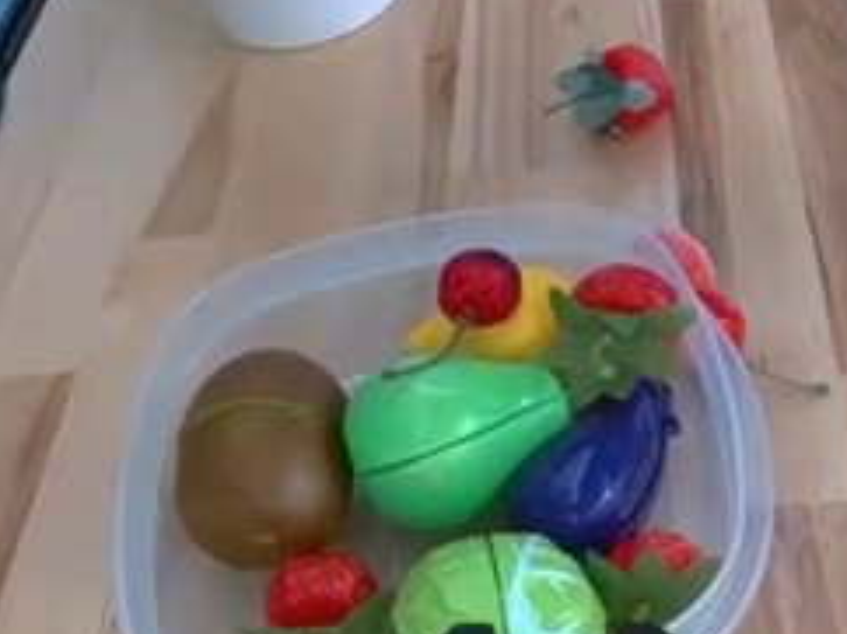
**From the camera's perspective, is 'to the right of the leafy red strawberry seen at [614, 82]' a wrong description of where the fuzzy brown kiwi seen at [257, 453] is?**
yes

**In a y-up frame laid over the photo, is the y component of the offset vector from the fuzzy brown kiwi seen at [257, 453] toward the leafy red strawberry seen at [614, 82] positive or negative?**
positive

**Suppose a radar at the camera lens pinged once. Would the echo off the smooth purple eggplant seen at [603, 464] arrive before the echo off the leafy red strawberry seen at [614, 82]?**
yes

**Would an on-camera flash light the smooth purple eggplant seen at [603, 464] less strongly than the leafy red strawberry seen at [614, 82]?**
no

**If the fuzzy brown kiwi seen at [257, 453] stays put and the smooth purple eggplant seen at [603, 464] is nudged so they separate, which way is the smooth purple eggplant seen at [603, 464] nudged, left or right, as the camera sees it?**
right

